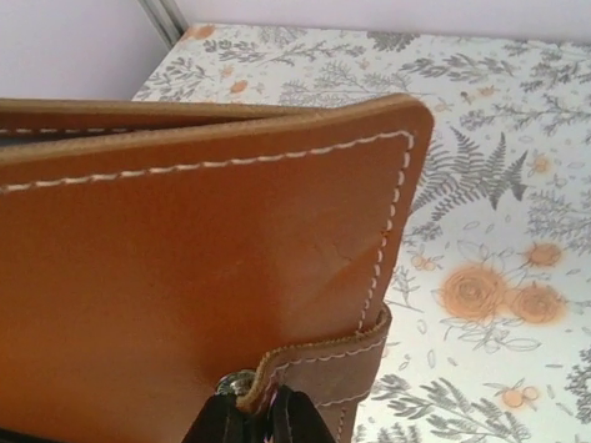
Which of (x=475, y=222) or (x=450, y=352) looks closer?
(x=450, y=352)

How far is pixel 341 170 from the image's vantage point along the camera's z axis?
75 mm

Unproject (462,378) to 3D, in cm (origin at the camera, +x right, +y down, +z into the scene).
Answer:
(11.0, 10.5, 36.3)

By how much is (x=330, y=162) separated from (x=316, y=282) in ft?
0.075

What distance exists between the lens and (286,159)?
0.234ft

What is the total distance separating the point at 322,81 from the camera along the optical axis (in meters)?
0.575

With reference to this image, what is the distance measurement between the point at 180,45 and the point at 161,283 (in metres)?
0.691

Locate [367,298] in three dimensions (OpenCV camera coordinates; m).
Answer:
(0.012, 0.014, 0.095)

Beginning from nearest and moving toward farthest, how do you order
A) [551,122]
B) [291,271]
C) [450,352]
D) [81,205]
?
[81,205] → [291,271] → [450,352] → [551,122]

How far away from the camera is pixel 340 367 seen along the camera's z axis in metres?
0.103

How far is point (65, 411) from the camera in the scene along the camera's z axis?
89 mm

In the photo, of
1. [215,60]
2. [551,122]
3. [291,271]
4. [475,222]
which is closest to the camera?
[291,271]

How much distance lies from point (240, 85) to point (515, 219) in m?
0.342

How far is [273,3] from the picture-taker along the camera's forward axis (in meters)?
0.638

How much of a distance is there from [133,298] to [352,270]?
0.035m

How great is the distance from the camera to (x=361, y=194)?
0.079m

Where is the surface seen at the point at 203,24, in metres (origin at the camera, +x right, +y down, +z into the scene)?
(-0.126, -0.266, 0.721)

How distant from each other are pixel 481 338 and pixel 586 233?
0.107m

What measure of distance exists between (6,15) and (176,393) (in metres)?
0.602

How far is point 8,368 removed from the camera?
78mm

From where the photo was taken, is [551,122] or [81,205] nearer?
[81,205]

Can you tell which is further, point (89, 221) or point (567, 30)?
point (567, 30)

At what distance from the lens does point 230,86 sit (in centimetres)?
62.1
